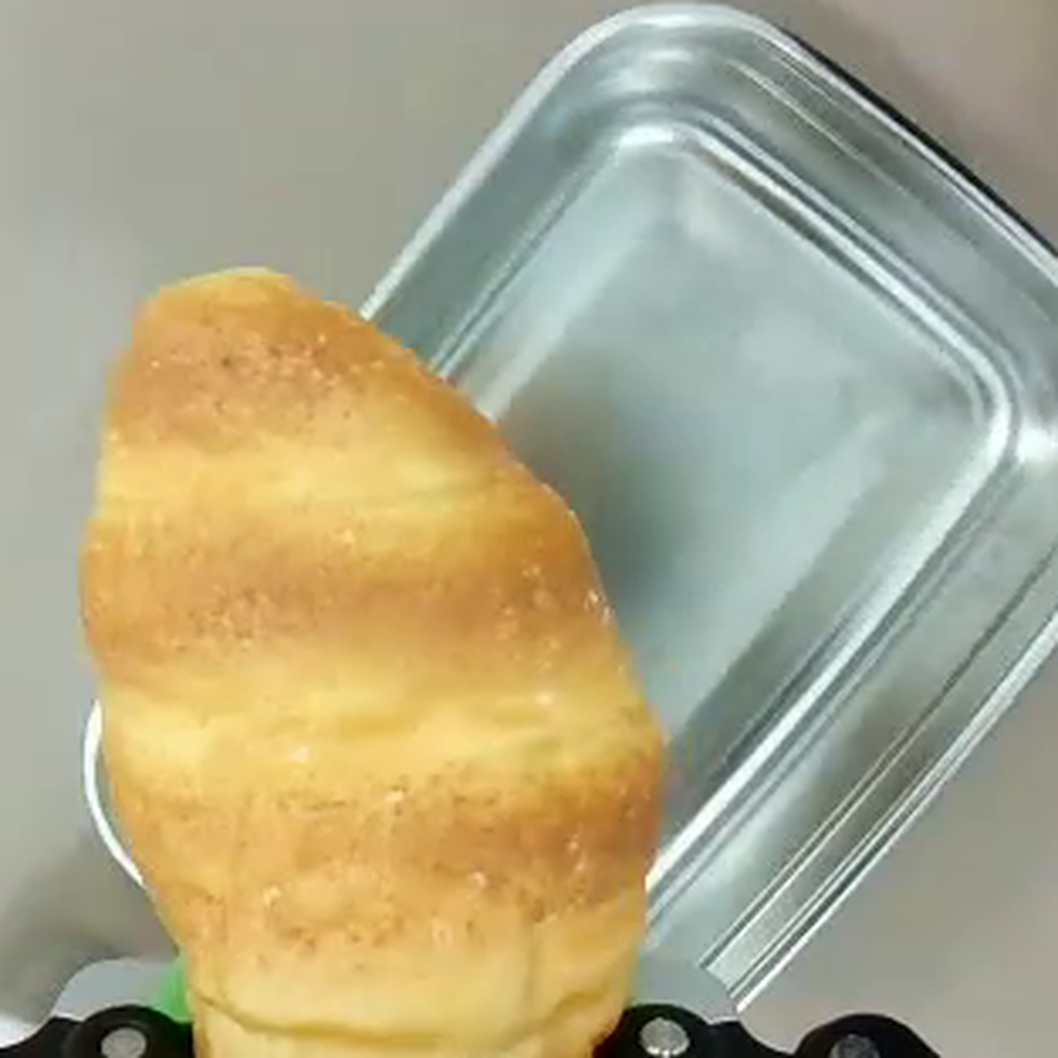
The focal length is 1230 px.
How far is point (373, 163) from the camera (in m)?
0.242
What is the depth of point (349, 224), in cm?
24.4
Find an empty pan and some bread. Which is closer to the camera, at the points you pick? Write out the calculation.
Empty pan: pixel (843, 427), depth: about 23.6 cm
Bread: pixel (359, 779), depth: about 9.4 cm
Comparison: 9.4 < 23.6
Closer to the camera: bread
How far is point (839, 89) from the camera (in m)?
0.176
